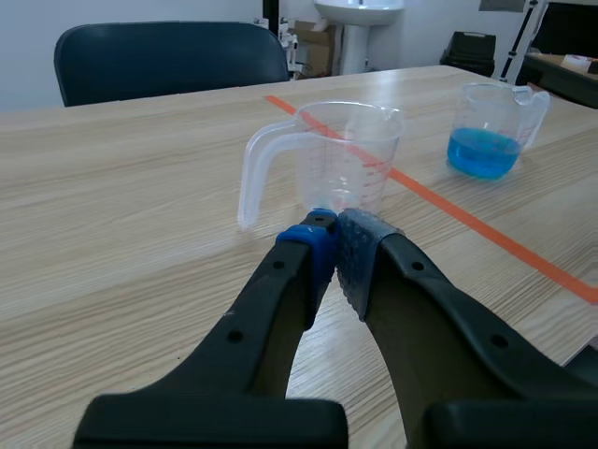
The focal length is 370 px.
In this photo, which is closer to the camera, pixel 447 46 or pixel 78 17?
pixel 78 17

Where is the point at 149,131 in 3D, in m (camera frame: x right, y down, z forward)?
(-0.197, -0.128, 0.470)

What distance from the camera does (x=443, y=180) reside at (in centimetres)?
41.3

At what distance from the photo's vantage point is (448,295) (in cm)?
7.6

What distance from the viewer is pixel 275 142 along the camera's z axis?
0.278 meters

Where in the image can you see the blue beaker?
(491, 126)

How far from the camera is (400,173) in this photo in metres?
0.417

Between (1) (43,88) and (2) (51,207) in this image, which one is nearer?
(2) (51,207)

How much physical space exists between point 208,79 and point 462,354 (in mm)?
733

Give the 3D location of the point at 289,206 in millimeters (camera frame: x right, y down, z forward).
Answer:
(-12, -24, 349)

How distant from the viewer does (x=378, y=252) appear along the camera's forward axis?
101mm

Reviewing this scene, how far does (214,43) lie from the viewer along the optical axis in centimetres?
69.4

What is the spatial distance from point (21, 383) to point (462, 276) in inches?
11.58

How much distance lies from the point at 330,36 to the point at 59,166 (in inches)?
88.61

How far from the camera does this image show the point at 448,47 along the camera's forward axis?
2.197 m

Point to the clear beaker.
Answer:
[336,159]

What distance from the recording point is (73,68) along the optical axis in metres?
0.592

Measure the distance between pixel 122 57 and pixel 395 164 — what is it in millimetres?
509

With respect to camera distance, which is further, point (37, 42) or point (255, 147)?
point (37, 42)
